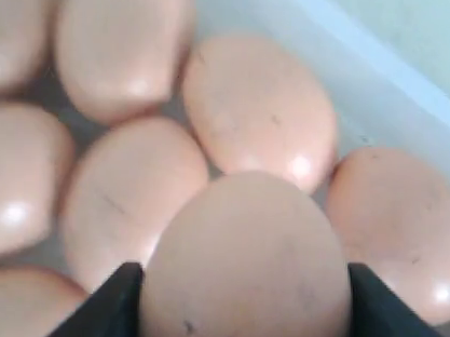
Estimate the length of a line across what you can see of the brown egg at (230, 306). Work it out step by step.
True span ≈ 3.8 cm
Edge pixels: (140, 306), (350, 306)
Span in pixels = 350 - 140 = 210 px
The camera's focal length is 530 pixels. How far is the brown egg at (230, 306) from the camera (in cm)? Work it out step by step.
Depth = focal length · true span / span in pixels = 530 · 3.8 / 210 = 9.6 cm
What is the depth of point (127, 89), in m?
0.16
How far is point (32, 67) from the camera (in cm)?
16.4
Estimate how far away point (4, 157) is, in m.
0.16
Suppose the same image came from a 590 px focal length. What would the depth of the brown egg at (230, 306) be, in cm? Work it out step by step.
Depth = focal length · true span / span in pixels = 590 · 3.8 / 210 = 10.7 cm
